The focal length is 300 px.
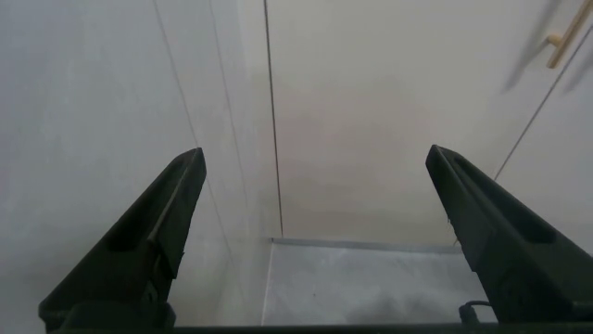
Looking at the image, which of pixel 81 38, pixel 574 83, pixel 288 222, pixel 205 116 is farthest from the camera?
pixel 288 222

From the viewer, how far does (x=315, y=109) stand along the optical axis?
0.461 metres

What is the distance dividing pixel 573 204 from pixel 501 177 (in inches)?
6.31

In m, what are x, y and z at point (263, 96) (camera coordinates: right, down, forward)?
(-0.049, -0.112, 0.461)

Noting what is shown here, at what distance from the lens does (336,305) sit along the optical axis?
0.701m

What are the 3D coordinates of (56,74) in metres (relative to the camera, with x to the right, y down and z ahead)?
(-0.093, -0.037, 0.117)

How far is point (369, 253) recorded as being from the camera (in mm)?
780

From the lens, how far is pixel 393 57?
389 millimetres

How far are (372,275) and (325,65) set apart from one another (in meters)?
0.543

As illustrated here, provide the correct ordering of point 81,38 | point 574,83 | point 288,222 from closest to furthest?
point 81,38 → point 574,83 → point 288,222

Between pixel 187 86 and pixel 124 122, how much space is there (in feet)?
0.274

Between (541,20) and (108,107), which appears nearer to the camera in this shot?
(108,107)

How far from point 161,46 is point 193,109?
0.062 metres

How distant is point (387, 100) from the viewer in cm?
43.4

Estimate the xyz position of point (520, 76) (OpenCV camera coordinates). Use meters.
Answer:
(0.285, -0.119, 0.383)

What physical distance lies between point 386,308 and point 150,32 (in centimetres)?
72.3

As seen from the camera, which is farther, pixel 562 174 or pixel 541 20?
pixel 562 174

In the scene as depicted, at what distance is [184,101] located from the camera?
0.227 m

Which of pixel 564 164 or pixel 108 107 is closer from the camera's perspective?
pixel 108 107

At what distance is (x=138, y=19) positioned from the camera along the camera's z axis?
6.47 inches

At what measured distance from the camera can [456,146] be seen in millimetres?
475

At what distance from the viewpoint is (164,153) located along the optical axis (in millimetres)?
200

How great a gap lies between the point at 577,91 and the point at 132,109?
515 mm
